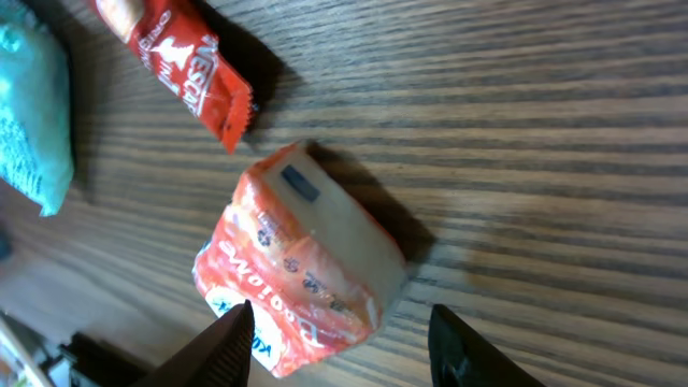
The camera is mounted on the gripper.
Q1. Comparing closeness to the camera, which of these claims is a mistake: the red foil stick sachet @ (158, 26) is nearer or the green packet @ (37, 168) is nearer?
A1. the green packet is nearer

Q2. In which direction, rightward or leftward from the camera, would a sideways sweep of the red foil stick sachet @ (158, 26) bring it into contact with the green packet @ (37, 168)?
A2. leftward

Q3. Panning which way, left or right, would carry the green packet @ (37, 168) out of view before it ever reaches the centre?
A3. right

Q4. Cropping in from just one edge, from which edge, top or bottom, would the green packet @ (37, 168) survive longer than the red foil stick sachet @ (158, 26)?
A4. top

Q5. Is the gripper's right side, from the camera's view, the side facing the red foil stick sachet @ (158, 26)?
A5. no

